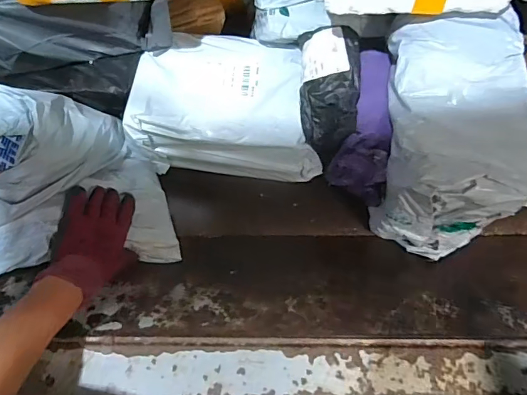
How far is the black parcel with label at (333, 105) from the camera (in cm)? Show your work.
Opposite edges: (326, 28), (326, 167)
Actual size ≈ 20.4 cm
Size in pixels = 167 − 28 = 139 px
Focal length ≈ 440 px
Distance = focal length × actual size / size in pixels = 440 × 20.4 / 139 = 64.6 cm
